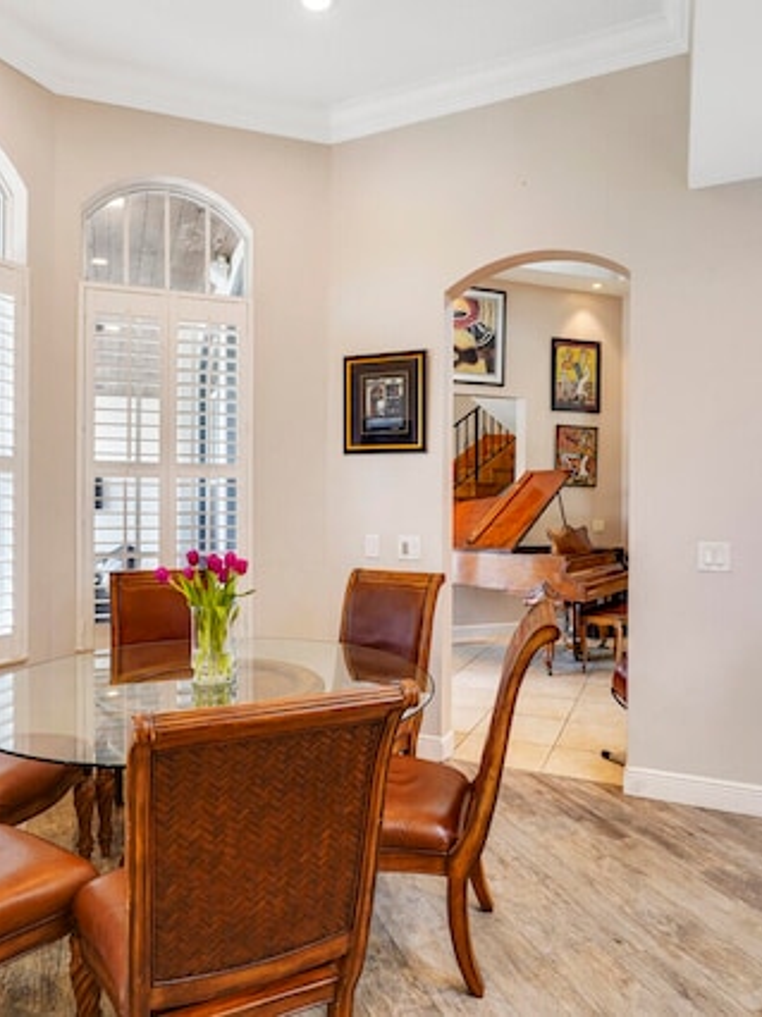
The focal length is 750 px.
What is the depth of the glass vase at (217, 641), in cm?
245.1
